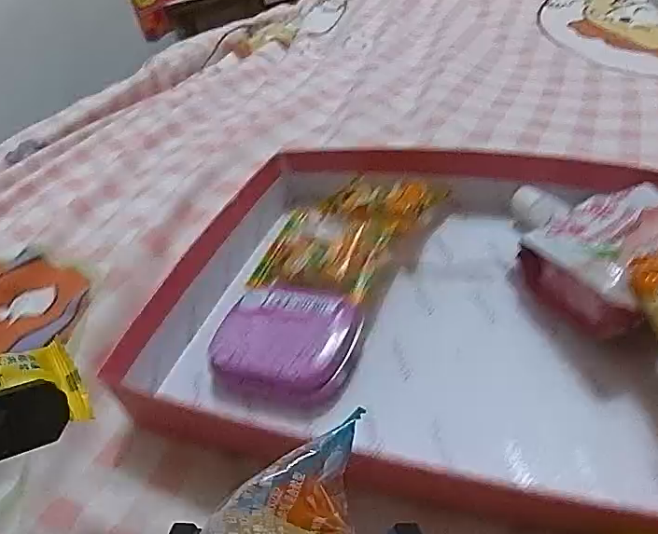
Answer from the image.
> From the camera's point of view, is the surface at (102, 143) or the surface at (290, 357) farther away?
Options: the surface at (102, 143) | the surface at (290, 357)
the surface at (102, 143)
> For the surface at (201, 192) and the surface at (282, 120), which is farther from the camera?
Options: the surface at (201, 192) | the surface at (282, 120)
the surface at (282, 120)
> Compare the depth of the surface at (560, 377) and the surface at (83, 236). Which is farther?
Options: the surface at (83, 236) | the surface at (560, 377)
the surface at (83, 236)
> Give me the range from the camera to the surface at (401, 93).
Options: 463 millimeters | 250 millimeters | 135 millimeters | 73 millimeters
463 millimeters
